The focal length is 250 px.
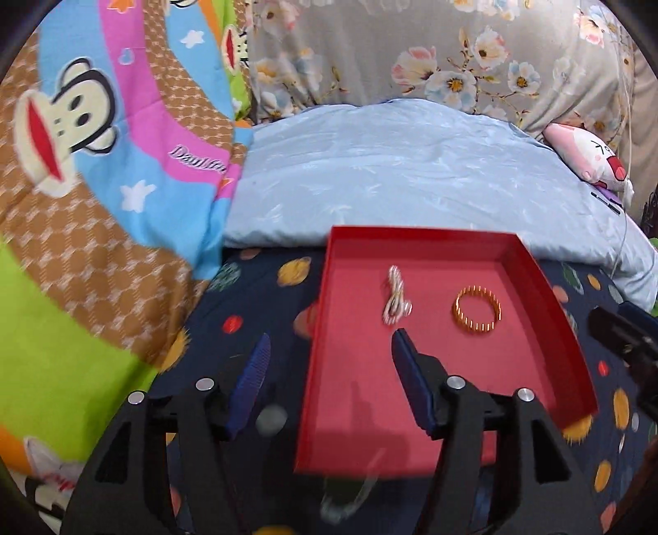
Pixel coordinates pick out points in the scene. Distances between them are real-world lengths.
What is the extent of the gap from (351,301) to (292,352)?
0.267ft

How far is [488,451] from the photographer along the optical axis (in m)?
0.131

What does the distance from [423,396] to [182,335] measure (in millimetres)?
261

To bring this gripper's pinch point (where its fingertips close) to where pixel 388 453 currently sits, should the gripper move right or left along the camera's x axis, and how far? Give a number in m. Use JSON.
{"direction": "right", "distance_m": 0.044}

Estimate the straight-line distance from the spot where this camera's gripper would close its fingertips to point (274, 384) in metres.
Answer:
0.106

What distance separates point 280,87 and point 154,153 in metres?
0.743

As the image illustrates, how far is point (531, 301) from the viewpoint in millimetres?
218

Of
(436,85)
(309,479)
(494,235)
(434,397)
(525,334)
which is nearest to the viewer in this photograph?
(434,397)

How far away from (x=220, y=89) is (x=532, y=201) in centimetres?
72.9

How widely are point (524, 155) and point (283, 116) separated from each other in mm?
934

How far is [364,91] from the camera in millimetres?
819

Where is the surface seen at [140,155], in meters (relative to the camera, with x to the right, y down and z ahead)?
(-0.303, -0.179, 0.291)

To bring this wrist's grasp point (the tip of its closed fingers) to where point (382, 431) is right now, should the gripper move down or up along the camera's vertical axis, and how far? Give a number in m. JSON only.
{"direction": "down", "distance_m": 0.092}

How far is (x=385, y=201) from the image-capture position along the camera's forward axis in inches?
13.48

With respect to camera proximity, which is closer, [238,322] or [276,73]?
[238,322]

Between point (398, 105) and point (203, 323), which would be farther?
point (398, 105)

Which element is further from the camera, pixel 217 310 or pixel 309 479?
pixel 217 310

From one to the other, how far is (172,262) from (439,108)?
1.004 metres

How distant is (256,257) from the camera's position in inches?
13.06

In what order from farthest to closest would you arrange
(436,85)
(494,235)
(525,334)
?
(436,85), (494,235), (525,334)

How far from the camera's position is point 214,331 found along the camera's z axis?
0.801 ft

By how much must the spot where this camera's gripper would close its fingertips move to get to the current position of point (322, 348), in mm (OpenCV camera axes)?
(-6, 33, 74)

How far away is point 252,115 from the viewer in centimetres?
77.6

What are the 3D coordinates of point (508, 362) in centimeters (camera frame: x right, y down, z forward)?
(17.3, 9.2, 18.8)

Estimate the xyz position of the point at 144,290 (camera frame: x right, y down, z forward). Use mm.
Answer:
(-205, 26, 225)

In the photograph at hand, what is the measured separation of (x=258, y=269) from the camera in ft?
1.024

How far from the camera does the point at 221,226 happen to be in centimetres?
31.1
